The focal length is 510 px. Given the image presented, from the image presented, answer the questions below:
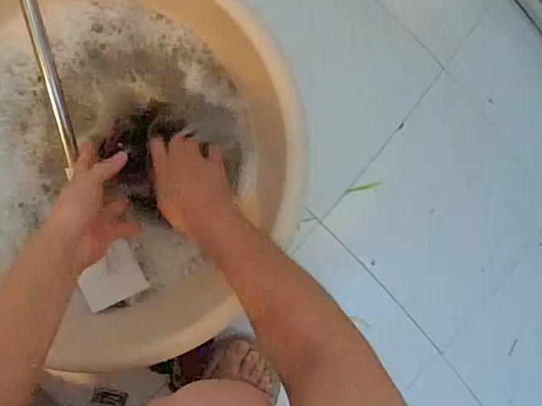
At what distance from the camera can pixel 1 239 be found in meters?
0.62

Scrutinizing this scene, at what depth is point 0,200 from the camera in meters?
0.62

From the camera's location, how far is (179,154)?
612mm

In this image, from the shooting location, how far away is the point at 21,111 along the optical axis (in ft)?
1.99

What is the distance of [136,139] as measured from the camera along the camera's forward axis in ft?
2.10

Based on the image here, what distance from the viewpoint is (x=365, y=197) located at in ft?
2.43

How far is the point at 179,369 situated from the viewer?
0.71 m

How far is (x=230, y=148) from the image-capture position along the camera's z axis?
64.1 centimetres

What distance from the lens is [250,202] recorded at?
0.64 meters
